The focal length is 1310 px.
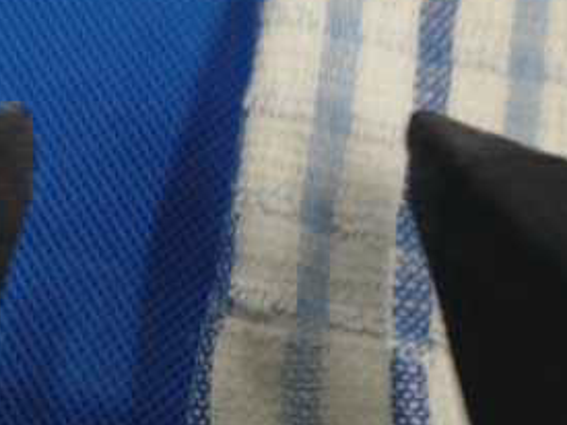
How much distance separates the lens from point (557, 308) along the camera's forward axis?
11.1 centimetres

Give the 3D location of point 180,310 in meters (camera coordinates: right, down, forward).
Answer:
(-0.014, 0.013, 0.174)

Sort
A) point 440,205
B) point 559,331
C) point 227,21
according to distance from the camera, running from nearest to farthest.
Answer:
1. point 559,331
2. point 440,205
3. point 227,21

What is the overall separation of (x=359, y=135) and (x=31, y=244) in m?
0.046

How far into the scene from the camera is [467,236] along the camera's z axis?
5.50 inches

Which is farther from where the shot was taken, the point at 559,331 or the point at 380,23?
the point at 380,23

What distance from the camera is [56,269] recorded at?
17.3 centimetres

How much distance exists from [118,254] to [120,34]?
3.0 centimetres

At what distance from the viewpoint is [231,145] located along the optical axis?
17.9cm

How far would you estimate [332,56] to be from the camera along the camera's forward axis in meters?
0.178

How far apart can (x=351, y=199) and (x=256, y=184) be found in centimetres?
1.3

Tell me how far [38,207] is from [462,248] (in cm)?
6.1

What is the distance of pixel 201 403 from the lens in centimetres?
16.6

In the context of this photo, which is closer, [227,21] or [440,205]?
[440,205]

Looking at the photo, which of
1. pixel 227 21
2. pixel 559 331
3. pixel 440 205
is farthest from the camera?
pixel 227 21

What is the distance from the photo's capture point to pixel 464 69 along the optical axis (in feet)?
0.600

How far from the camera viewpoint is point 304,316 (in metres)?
0.169

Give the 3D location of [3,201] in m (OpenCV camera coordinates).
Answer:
(-0.032, -0.001, 0.149)

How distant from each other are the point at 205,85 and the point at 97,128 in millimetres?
16

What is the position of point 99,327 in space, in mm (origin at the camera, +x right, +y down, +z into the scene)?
(-24, 15, 173)

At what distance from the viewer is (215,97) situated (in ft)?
0.589
